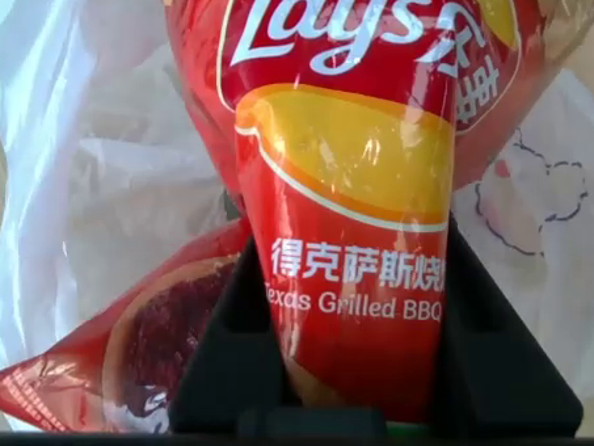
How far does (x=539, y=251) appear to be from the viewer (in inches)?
8.77

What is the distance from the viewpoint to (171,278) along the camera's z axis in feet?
0.320

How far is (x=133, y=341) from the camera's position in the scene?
3.53 inches

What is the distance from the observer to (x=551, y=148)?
22.8 centimetres

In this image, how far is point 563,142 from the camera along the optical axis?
0.224 metres
